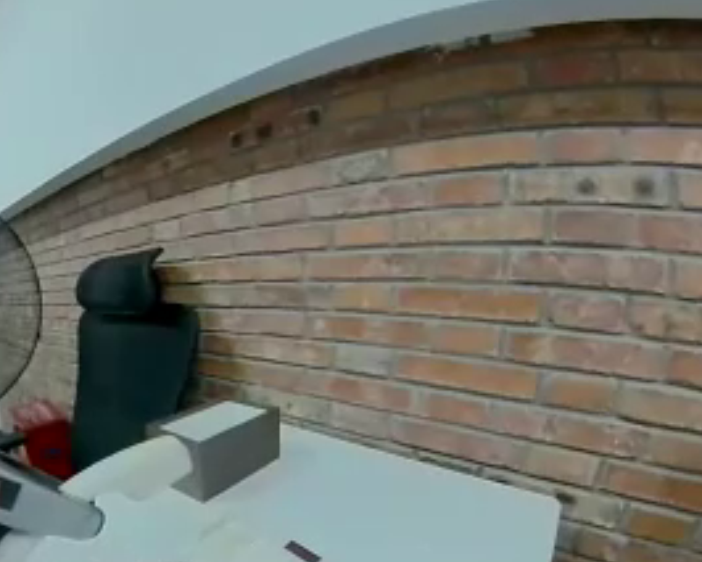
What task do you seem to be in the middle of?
No clear task can be made out, though something pale and curved is at the tabletop near a grey box.
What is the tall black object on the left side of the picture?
An office chair with a headrest
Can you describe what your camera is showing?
A white table with a grey box and a small dark item on it stands against a brick wall, with a black high-backed chair, something red and part of a round mesh object on the left.
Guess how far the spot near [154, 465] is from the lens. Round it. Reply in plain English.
The camera is 25 centimeters from the spot near [154, 465].
